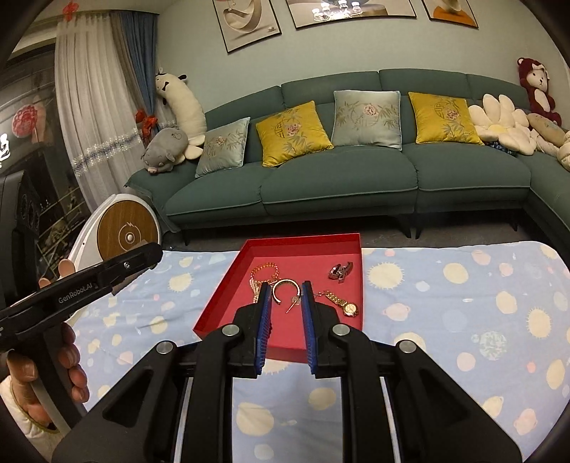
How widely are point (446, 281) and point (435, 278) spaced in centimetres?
2.2

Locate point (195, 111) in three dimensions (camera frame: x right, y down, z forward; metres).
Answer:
(-0.789, -1.047, 1.604)

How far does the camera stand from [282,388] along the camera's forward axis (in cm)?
22.9

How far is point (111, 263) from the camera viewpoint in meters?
0.108

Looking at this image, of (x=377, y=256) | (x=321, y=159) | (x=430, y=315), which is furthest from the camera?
(x=321, y=159)

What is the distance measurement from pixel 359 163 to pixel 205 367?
983 mm

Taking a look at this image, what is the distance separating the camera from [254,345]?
7.3cm

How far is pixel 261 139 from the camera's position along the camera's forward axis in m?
1.316

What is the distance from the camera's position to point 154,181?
123.9 cm

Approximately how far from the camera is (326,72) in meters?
1.253

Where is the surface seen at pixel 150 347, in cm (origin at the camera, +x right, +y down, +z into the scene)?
(-25.8, 22.4, 31.7)

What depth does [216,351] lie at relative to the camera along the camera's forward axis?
6.5 cm

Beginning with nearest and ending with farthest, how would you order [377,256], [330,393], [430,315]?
[330,393]
[430,315]
[377,256]

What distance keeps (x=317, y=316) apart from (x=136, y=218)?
137.3 cm

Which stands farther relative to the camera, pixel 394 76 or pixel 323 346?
pixel 394 76

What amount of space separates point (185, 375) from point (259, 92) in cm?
173.7

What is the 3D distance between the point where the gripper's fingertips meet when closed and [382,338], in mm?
213

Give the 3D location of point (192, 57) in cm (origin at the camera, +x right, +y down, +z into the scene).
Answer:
(-84.7, -158.7, 139.4)

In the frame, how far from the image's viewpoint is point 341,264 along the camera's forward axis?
40.8 centimetres

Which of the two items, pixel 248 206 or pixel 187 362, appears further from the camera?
pixel 248 206

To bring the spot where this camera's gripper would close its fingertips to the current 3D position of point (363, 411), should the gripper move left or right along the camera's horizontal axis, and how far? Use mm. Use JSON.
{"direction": "right", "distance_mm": 20}

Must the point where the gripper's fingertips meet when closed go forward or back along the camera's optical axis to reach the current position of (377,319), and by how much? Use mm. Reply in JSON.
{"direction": "forward", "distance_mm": 154}

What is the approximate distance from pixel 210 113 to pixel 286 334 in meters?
1.862

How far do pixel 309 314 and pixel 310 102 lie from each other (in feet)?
4.844

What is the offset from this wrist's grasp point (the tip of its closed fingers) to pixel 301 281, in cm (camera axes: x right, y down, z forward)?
(2.8, 5.7, 26.8)

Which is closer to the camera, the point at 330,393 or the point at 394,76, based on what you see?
the point at 330,393

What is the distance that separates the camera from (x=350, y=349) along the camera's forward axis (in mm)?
66
